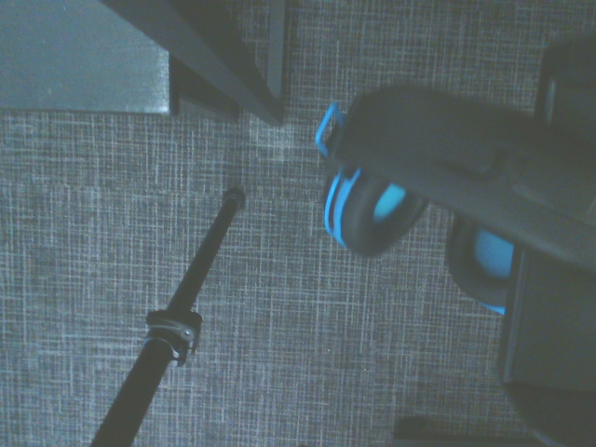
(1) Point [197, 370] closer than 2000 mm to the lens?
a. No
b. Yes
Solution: b
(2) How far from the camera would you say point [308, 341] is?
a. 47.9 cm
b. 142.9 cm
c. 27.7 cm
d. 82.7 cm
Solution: d
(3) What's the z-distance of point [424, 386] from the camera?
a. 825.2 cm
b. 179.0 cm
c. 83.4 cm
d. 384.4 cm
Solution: c
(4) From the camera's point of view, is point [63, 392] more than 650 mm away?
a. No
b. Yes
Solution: b
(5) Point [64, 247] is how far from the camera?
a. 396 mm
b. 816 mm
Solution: b
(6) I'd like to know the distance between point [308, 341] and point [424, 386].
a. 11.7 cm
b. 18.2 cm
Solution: b
